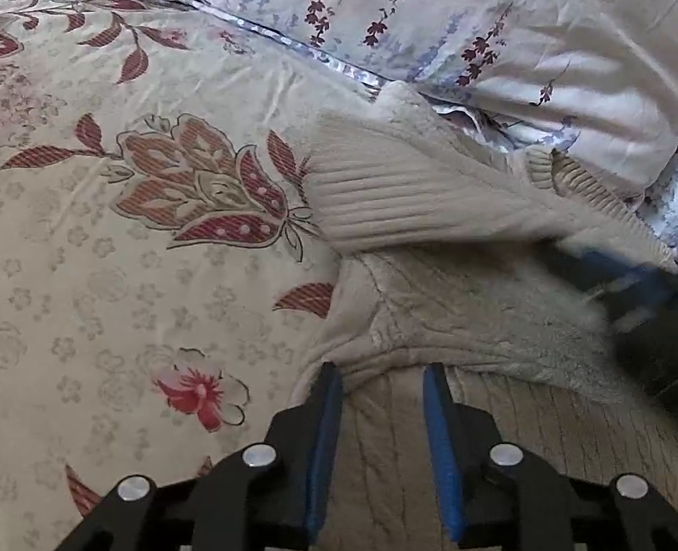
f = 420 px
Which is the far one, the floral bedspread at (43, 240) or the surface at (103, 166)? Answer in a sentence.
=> The surface at (103, 166) is the farther one.
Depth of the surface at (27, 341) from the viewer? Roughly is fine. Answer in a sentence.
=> Its depth is about 10 cm.
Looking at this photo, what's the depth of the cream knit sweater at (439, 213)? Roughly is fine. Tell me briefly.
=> Maybe 16 cm.
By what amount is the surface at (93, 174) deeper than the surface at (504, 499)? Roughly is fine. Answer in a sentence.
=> It's 7 cm deeper.
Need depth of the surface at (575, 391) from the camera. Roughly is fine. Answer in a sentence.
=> Its depth is about 16 cm.
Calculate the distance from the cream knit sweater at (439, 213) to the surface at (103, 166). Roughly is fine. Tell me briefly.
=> Approximately 14 cm.
